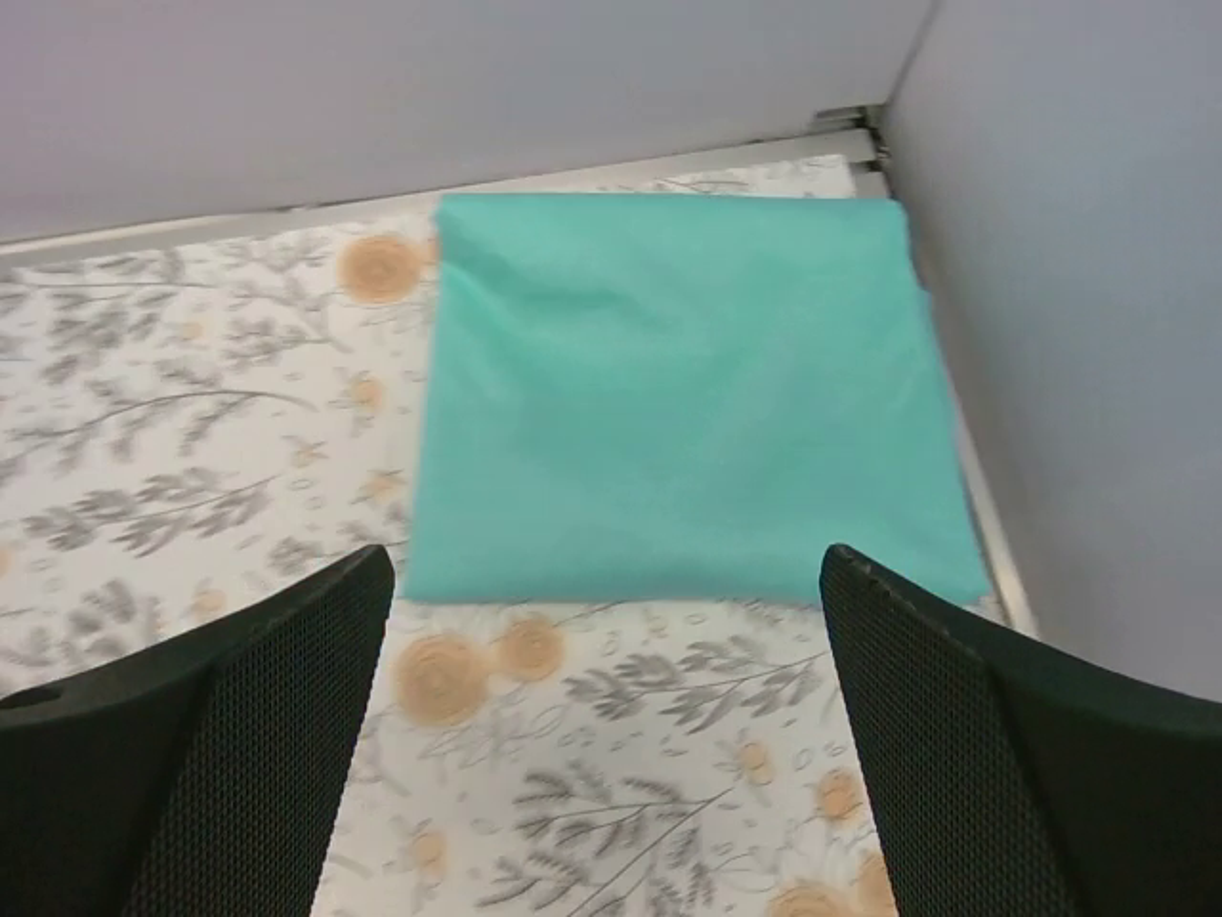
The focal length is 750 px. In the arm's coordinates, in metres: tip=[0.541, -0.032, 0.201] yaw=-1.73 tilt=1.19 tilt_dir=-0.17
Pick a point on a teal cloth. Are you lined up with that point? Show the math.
Teal cloth: pixel (690, 390)
Where the gripper would land if lowered straight down: (596, 643)
Offset right in the picture ≈ 0.039 m
Offset up in the picture ≈ 0.105 m
Picture right, in the arm's axes = (cos(yaw), sin(yaw)) = (cos(-1.73), sin(-1.73)) = (-0.159, -0.987)
Picture up, in the arm's axes = (-sin(yaw), cos(yaw)) = (0.987, -0.159)
Move = offset right × picture right + offset up × picture up = 0.039 × (-0.159, -0.987) + 0.105 × (0.987, -0.159) = (0.097, -0.055) m
Target = tip + move = (0.541, -0.032) + (0.097, -0.055) = (0.638, -0.087) m
Distance to move = √(0.097² + (-0.055)²) = 0.112 m
Lined up (within 0.02 m)? 0.112 ≥ 0.02, so no
